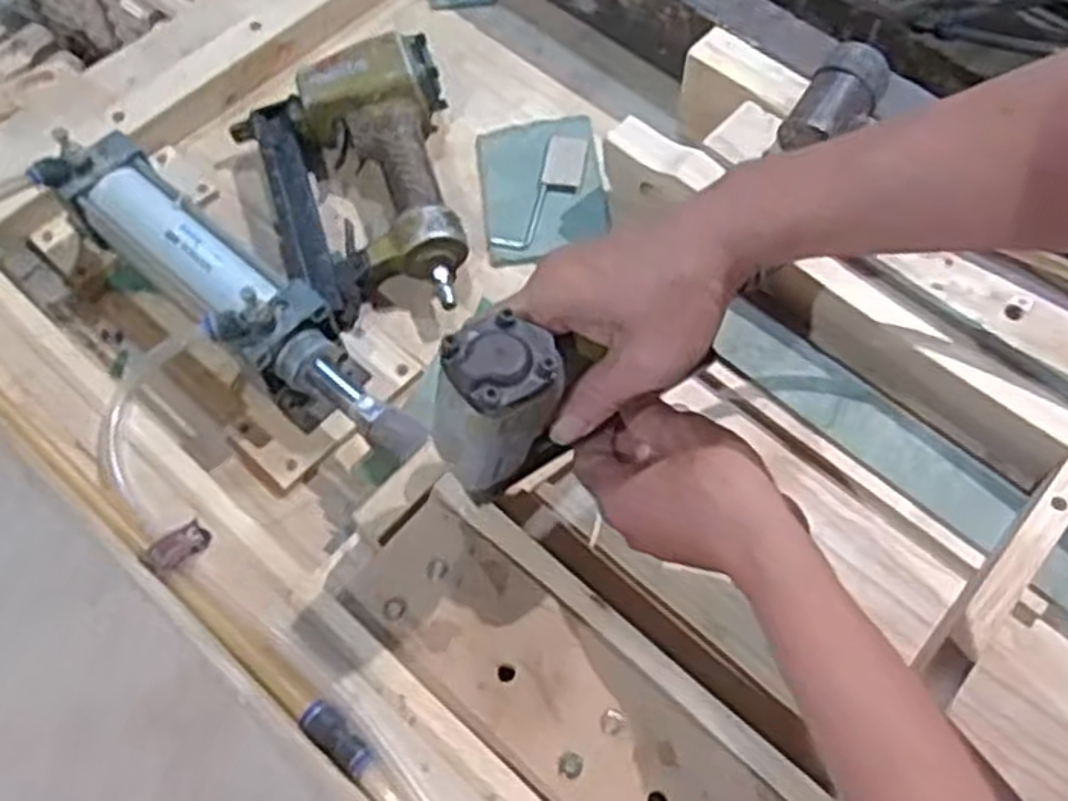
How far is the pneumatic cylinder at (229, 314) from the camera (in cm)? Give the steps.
Edge pixels: (61, 144), (417, 452)
Physical size ~ 30.5 cm
Size in pixels = sqrt((417 - 61)**2 + (452 - 144)**2) = 471 px
Focal length ~ 940 px
Distance from the camera = focal length * physical size / size in pixels = 940 * 30.5 / 471 = 60.9 cm
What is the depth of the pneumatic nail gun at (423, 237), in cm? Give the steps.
Edge pixels: (352, 44), (452, 308)
Physical size ~ 20.7 cm
Size in pixels = sqrt((452 - 352)**2 + (308 - 44)**2) = 282 px
Distance from the camera = focal length * physical size / size in pixels = 940 * 20.7 / 282 = 69.0 cm
